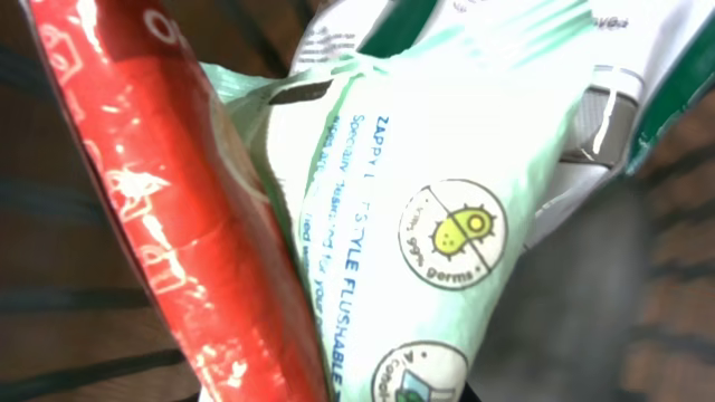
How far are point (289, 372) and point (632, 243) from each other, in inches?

Somewhere around 9.4 inches.

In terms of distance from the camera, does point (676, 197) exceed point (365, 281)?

yes

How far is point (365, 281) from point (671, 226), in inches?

My estimate is 8.8 inches.

